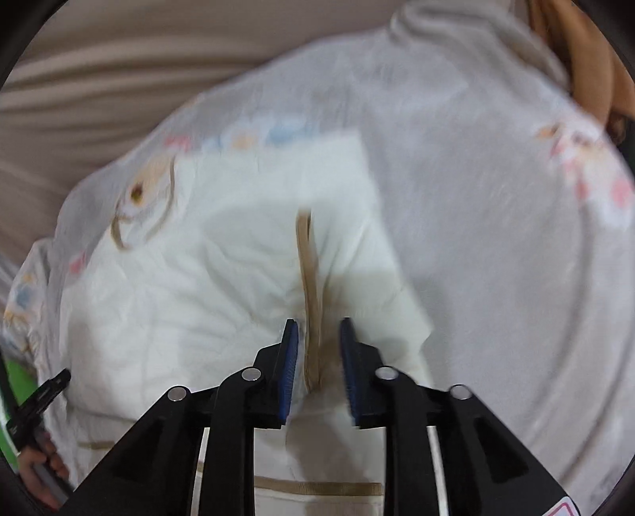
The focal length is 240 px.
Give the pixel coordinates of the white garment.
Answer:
(222,254)

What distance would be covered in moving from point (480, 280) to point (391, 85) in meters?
0.25

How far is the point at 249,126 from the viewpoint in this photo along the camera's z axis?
0.27m

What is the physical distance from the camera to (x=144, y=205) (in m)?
0.29

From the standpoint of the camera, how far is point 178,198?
0.27 metres

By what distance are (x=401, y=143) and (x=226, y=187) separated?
0.608 feet

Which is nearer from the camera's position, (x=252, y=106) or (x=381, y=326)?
(x=381, y=326)

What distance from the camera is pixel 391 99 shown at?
0.22 meters

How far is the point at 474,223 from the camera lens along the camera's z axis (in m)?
0.15

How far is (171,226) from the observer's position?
0.833 ft

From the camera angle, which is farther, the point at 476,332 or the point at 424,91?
the point at 424,91

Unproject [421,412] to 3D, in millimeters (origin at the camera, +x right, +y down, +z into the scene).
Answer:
(31, 44, 59)

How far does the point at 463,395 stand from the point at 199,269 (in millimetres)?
211

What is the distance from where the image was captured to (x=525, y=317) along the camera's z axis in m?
0.11

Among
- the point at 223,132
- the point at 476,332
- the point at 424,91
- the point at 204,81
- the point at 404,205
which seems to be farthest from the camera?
the point at 204,81

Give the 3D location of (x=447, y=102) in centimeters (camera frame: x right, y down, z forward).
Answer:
(14.7, -18.7, 20.5)

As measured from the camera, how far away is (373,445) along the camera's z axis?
4.28 inches

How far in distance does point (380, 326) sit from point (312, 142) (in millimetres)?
194
